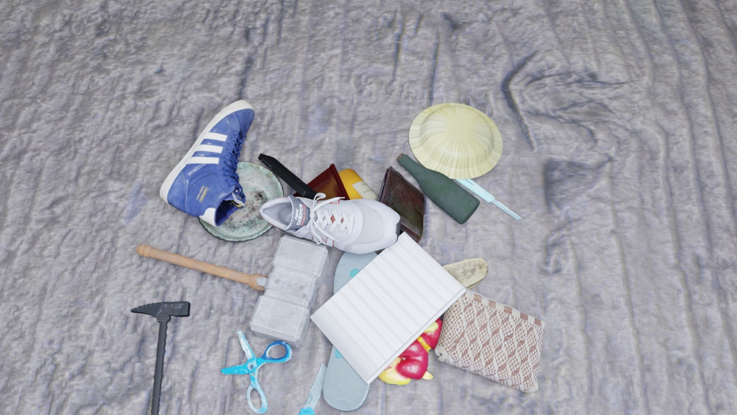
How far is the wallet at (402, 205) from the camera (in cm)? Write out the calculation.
Edges: (389, 167), (418, 242)
True size across the view ≈ 14.3 cm
Size in the image = √((418 − 389)² + (242 − 167)²) = 80 px
Focal length ≈ 530 px
Depth = focal length × true size / size in the image = 530 × 14.3 / 80 = 94.7 cm
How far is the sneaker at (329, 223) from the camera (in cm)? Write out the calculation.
Edges: (260, 214), (399, 231)
True size across the view ≈ 22.2 cm
Size in the image = √((399 − 260)² + (231 − 214)²) = 140 px
Depth = focal length × true size / size in the image = 530 × 22.2 / 140 = 84.0 cm
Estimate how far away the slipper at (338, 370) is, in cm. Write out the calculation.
Edges: (352, 253), (344, 411)
True size across the view ≈ 25.9 cm
Size in the image = √((352 − 344)² + (411 − 253)²) = 158 px
Depth = focal length × true size / size in the image = 530 × 25.9 / 158 = 86.9 cm
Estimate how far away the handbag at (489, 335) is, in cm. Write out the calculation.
Edges: (442, 320), (540, 357)
True size across the view ≈ 16.8 cm
Size in the image = √((540 − 442)² + (357 − 320)²) = 105 px
Depth = focal length × true size / size in the image = 530 × 16.8 / 105 = 84.8 cm
